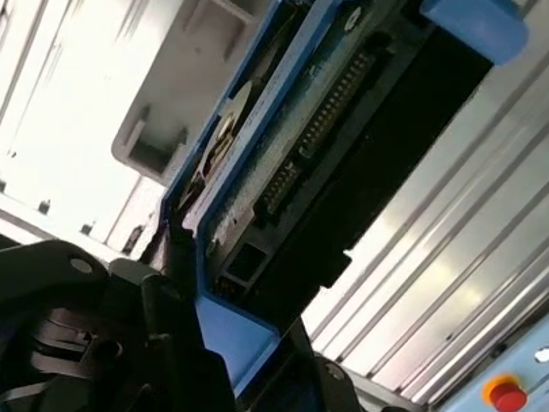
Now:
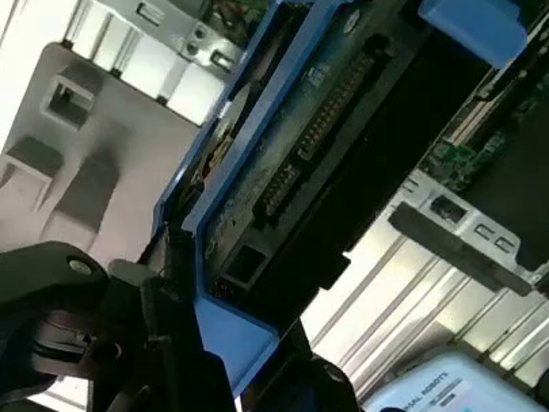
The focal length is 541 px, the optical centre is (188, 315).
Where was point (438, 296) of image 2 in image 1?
out of view
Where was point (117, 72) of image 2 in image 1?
out of view
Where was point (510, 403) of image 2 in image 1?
out of view
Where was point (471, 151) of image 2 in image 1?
out of view
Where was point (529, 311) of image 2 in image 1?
out of view
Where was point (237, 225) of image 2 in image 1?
moved
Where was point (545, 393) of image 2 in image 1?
out of view
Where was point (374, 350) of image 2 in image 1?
out of view
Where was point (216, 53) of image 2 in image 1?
out of view
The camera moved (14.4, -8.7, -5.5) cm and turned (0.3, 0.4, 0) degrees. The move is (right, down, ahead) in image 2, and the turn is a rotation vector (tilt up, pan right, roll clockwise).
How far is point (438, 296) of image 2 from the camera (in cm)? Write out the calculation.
Same point in image 1: out of view, so can't triangulate
Depth by eye ≈ 50.7 cm
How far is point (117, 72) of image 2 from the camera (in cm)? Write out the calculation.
Same point in image 1: out of view, so can't triangulate
Depth by eye ≈ 40.7 cm
